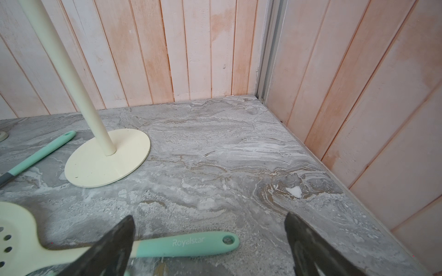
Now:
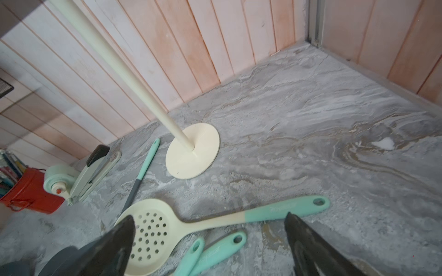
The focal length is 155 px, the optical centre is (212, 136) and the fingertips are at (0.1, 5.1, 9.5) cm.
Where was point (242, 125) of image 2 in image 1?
[179, 144]
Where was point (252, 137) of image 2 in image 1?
[184, 158]
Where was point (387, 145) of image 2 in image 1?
[297, 193]
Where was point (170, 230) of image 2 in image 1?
[15, 259]
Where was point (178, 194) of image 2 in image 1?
[62, 205]
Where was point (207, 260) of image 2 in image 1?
out of view
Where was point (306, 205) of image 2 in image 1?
[214, 242]
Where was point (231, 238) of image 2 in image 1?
out of view
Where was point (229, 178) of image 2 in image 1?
[141, 197]
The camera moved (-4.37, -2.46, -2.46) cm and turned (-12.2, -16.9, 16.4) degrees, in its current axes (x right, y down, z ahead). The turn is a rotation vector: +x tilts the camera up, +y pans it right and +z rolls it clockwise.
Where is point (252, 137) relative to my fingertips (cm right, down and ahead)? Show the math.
Same point in image 1: (184, 158)
Lens distortion: small
With the camera's turn undone = (184, 158) rotated by (12.2, 16.9, -16.4) degrees = (232, 125)
Disparity in x = 232 − 252 = -20 px
Pixels from centre = 232 − 212 = 20 px
Depth = (focal length × move right − pixels from centre × move ahead) ÷ disparity = (155 × (-4.37) − 20 × (-2.46)) ÷ (-20) = (-677.35 − (-49.2)) ÷ (-20) = -628.15 ÷ (-20) = 31.4 cm
Right of the camera ≈ 8.3 cm
Down from the camera ≈ 0.3 cm
Offset = (right, down, depth) − fingertips = (8.3, 0.3, 31.4) − (0.1, 5.1, 9.5) = (8.2, -4.8, 21.9) cm
If I closed now, would that point be between the fingertips? no
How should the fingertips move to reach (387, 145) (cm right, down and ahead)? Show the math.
Same point in image 1: (297, 193)
Lens distortion: small, but non-square pixels can throw off triangulation
Depth ≈ 20.7 cm
Right of the camera ≈ 23.6 cm
Down from the camera ≈ 1.1 cm
Offset = (right, down, depth) − fingertips = (23.6, 1.1, 20.7) − (0.1, 5.1, 9.5) = (23.5, -4.0, 11.2) cm
If I closed now, would that point be between the fingertips? no
